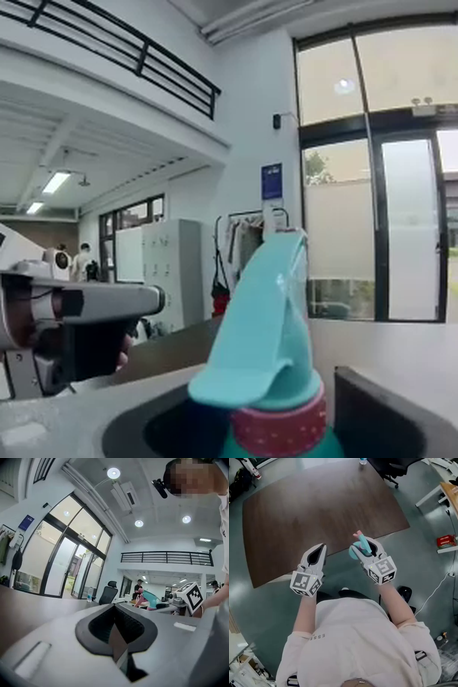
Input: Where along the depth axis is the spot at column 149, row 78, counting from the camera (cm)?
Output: approximately 249 cm
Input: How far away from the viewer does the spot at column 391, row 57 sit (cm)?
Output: approximately 219 cm
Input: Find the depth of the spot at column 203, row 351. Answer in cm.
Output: approximately 64 cm
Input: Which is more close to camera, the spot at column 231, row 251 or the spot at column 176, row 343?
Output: the spot at column 176, row 343
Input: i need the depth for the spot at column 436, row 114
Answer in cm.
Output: approximately 179 cm
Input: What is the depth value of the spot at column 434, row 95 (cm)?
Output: approximately 186 cm
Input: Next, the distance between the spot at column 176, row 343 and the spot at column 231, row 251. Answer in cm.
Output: approximately 182 cm
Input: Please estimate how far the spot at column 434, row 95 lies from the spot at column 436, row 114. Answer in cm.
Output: approximately 35 cm
